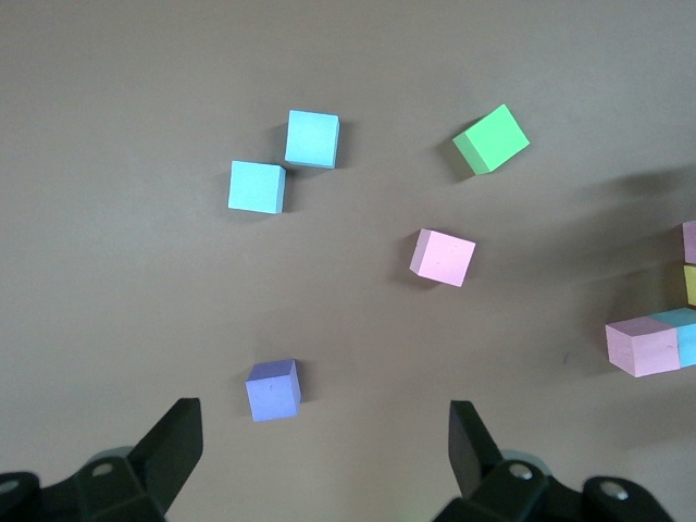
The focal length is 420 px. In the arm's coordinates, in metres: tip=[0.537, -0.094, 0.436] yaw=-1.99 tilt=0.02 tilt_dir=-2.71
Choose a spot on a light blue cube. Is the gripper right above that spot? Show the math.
Light blue cube: pixel (312, 131)
Where the gripper would land: (339, 277)
Offset right in the picture ≈ -0.027 m
Offset up in the picture ≈ 0.191 m
Picture right, in the arm's axes = (cos(yaw), sin(yaw)) = (cos(-1.99), sin(-1.99)) = (-0.407, -0.913)
Picture up, in the arm's axes = (-sin(yaw), cos(yaw)) = (0.913, -0.407)
Move = offset right × picture right + offset up × picture up = -0.027 × (-0.407, -0.913) + 0.191 × (0.913, -0.407) = (0.185, -0.053) m
Goal = tip + move = (0.537, -0.094) + (0.185, -0.053) = (0.722, -0.147) m
Distance to move = √(0.185² + (-0.053)²) = 0.192 m
Lined up (within 0.02 m)? 0.192 ≥ 0.02, so no
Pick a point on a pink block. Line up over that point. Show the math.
Pink block: pixel (440, 260)
Where the gripper would land: (339, 277)
Offset right in the picture ≈ 0.131 m
Offset up in the picture ≈ 0.027 m
Picture right, in the arm's axes = (cos(yaw), sin(yaw)) = (cos(-1.99), sin(-1.99)) = (-0.407, -0.913)
Picture up, in the arm's axes = (-sin(yaw), cos(yaw)) = (0.913, -0.407)
Move = offset right × picture right + offset up × picture up = 0.131 × (-0.407, -0.913) + 0.027 × (0.913, -0.407) = (-0.029, -0.131) m
Goal = tip + move = (0.537, -0.094) + (-0.029, -0.131) = (0.508, -0.225) m
Distance to move = √((-0.029)² + (-0.131)²) = 0.134 m
Lined up before moving (within 0.02 m)? 0.134 ≥ 0.02, so no
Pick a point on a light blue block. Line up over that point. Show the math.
Light blue block: pixel (257, 184)
Where the gripper would land: (339, 277)
Offset right in the picture ≈ -0.098 m
Offset up in the picture ≈ 0.127 m
Picture right, in the arm's axes = (cos(yaw), sin(yaw)) = (cos(-1.99), sin(-1.99)) = (-0.407, -0.913)
Picture up, in the arm's axes = (-sin(yaw), cos(yaw)) = (0.913, -0.407)
Move = offset right × picture right + offset up × picture up = -0.098 × (-0.407, -0.913) + 0.127 × (0.913, -0.407) = (0.156, 0.038) m
Goal = tip + move = (0.537, -0.094) + (0.156, 0.038) = (0.693, -0.056) m
Distance to move = √(0.156² + 0.038²) = 0.161 m
Lined up before moving (within 0.02 m)? 0.161 ≥ 0.02, so no
